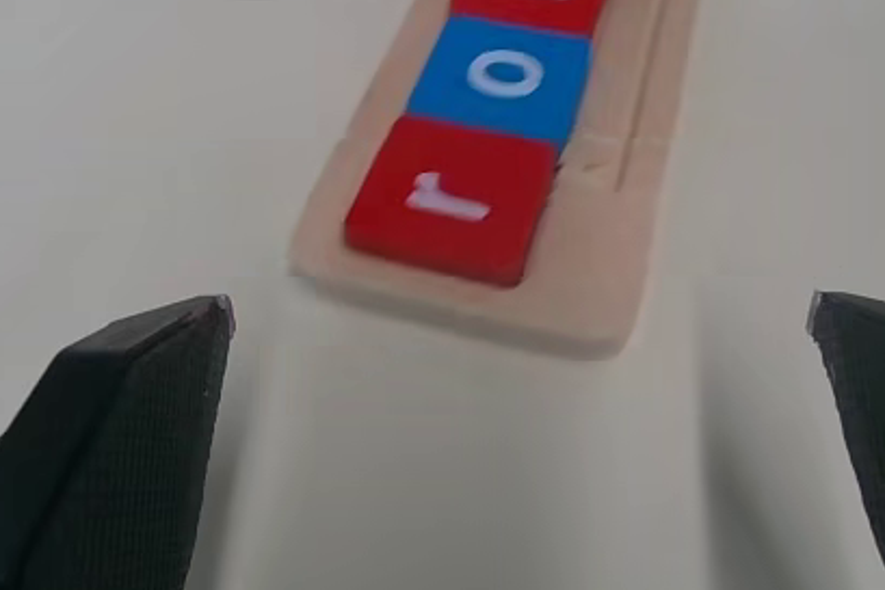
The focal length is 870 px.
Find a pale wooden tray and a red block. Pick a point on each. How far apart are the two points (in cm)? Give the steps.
Pale wooden tray: at (576, 301), depth ≈ 15.3 cm
Red block: at (451, 197), depth ≈ 15.5 cm
Gap across the image ≈ 2.9 cm
Depth gap = 15.5 − 15.3 = 0.2 cm
Distance = √(gap across the image² + depth gap²) = √(2.9² + 0.2²) = 2.9 cm
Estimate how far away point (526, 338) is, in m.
0.151
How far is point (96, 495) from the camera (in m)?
0.068
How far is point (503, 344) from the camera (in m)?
0.153
